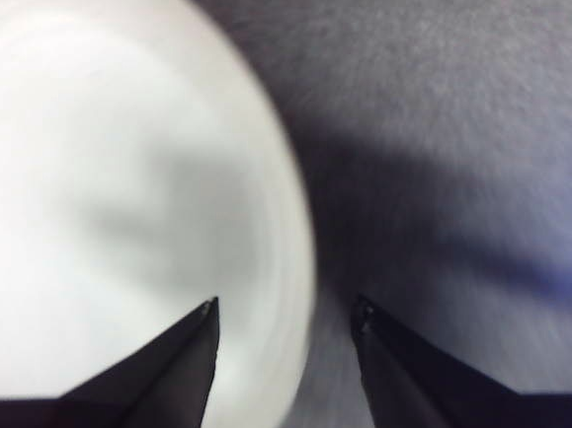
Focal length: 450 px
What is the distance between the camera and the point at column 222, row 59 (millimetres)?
It's 139 millimetres away.
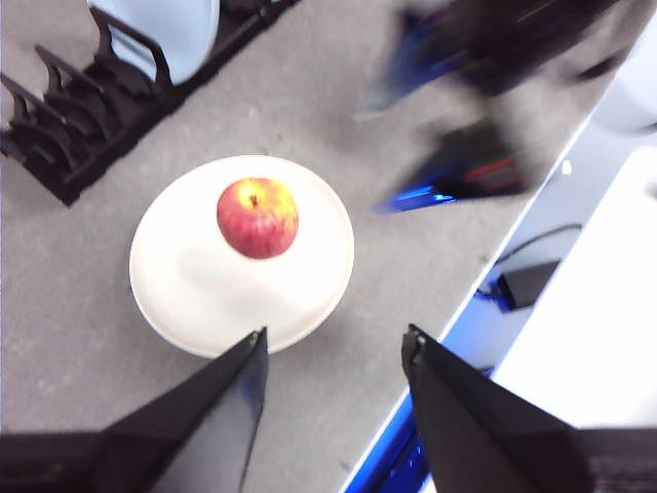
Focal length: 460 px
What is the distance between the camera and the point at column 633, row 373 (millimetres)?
It's 389 millimetres away.
